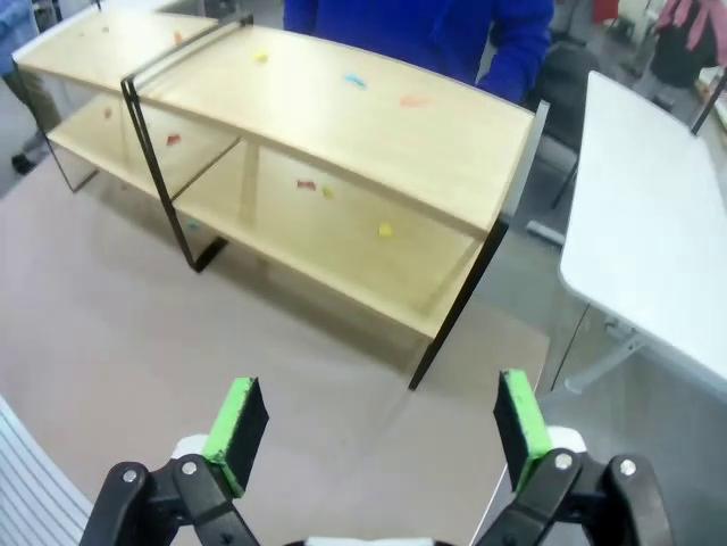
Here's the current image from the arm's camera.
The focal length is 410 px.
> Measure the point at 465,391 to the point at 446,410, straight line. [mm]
39
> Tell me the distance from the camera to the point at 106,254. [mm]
655
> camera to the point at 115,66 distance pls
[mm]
404
